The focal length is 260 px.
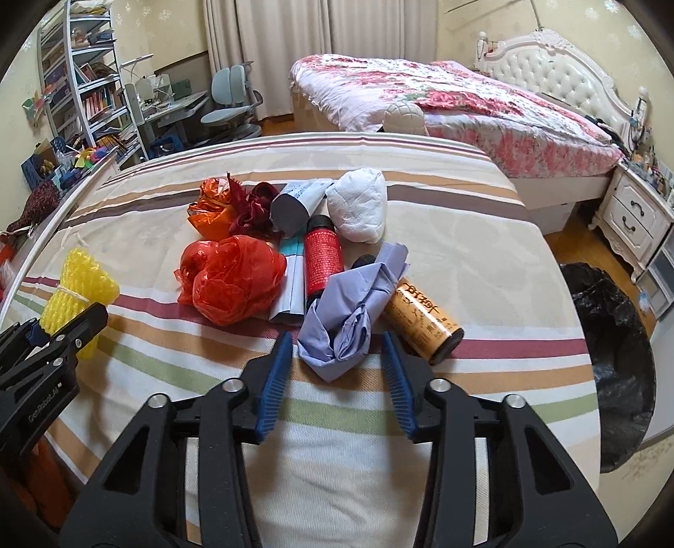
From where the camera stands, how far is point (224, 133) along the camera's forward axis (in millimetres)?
2092

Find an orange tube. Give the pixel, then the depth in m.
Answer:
(426, 321), 0.112 m

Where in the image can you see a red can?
[322, 261]

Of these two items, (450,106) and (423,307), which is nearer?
(423,307)

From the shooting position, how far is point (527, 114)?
1.965ft

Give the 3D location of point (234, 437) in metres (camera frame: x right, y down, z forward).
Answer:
(-0.031, 0.049, 0.062)

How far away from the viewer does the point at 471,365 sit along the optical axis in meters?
0.117

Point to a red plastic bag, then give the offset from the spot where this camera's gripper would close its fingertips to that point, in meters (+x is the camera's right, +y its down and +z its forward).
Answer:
(232, 283), offset (-0.052, -0.031, -0.012)

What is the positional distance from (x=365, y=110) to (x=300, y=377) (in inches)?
23.53

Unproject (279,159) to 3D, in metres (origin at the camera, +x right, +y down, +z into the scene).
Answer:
(-0.071, -0.137, 0.290)

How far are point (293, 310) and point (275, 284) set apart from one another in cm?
1.7

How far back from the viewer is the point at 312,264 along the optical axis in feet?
0.477

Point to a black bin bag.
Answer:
(611, 350)

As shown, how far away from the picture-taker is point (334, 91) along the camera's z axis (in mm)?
717

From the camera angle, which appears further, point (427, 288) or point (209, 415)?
point (427, 288)

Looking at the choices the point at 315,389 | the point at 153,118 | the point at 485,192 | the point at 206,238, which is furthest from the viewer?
the point at 153,118

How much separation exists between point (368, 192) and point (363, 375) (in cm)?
11.0

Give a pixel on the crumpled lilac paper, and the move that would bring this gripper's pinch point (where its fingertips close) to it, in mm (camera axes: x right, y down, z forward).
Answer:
(350, 308), offset (4, -21, -16)

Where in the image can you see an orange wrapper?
(211, 207)

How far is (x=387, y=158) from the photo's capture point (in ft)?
0.908

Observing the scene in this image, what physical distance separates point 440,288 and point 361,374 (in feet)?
0.240

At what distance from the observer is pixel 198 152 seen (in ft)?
1.193

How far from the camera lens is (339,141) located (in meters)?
0.319
